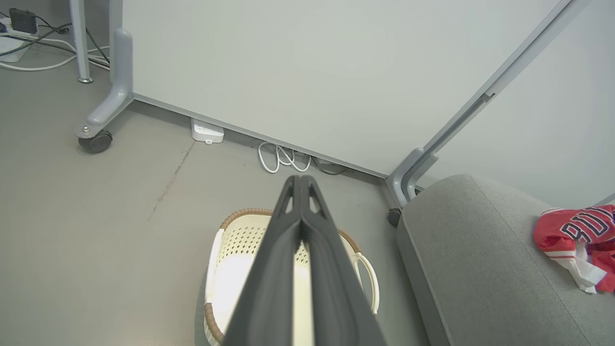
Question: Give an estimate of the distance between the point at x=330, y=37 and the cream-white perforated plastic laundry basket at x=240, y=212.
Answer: 46.7 cm

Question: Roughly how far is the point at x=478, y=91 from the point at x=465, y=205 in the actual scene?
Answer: 38.7 cm

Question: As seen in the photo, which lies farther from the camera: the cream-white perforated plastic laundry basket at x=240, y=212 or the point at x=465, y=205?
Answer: The point at x=465, y=205

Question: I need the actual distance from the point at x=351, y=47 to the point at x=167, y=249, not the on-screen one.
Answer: 63.2 cm

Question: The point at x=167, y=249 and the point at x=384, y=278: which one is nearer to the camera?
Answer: The point at x=167, y=249

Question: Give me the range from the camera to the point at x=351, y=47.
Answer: 60.0 cm

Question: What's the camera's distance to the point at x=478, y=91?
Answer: 70.2 cm

